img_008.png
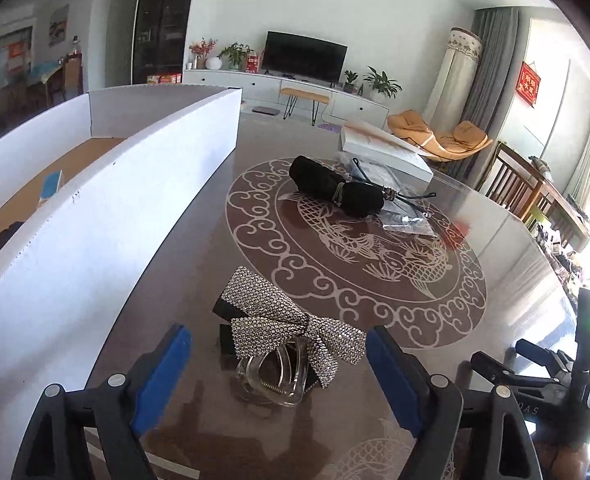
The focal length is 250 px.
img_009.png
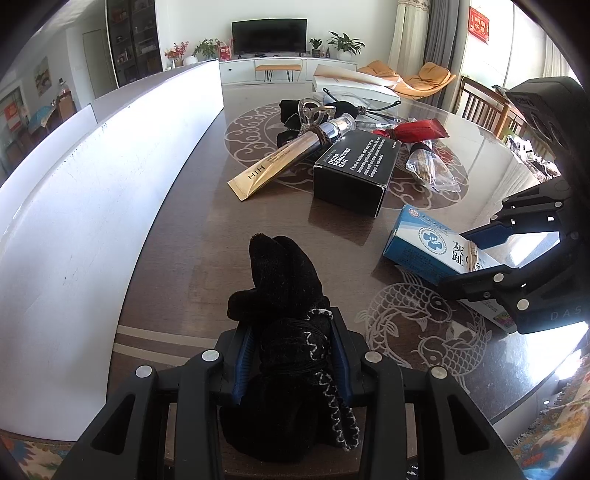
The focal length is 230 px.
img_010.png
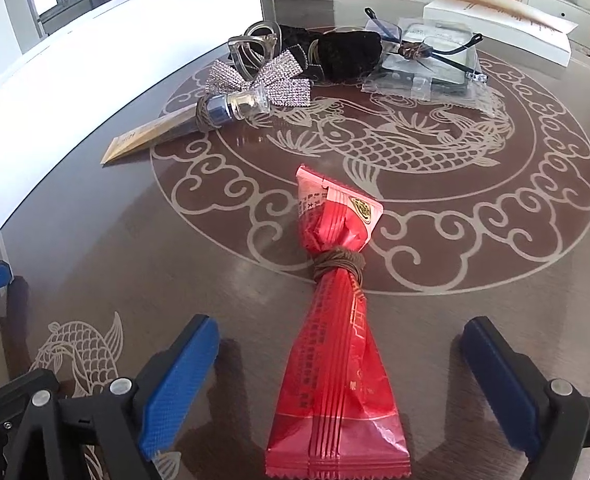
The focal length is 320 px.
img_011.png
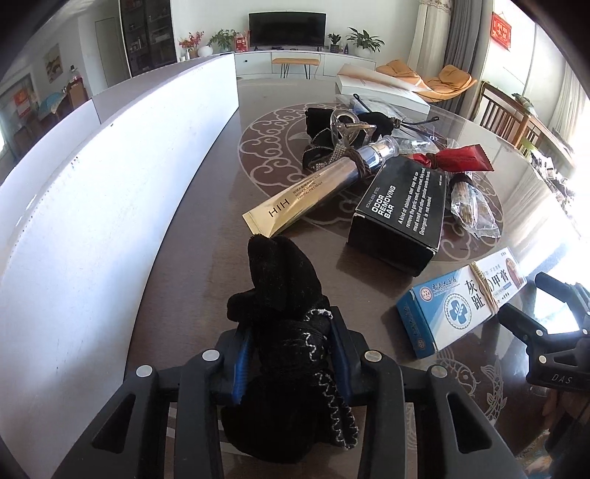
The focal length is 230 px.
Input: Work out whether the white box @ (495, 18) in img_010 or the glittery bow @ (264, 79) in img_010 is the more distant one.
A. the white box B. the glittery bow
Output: A.
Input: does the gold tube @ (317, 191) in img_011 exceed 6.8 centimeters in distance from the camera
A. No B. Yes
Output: B.
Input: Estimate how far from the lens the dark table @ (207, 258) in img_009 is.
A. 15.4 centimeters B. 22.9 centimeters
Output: A.
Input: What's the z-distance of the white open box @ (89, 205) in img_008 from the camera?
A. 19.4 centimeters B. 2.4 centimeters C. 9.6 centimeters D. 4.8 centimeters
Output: C.
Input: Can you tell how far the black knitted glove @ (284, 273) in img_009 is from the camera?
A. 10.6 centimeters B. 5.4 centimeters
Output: A.
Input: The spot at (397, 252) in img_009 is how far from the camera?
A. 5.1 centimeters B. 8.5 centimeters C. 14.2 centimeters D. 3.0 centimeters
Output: C.
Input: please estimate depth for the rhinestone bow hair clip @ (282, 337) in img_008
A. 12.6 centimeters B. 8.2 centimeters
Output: A.
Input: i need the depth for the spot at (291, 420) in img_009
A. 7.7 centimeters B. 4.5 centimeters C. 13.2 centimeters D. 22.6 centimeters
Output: A.
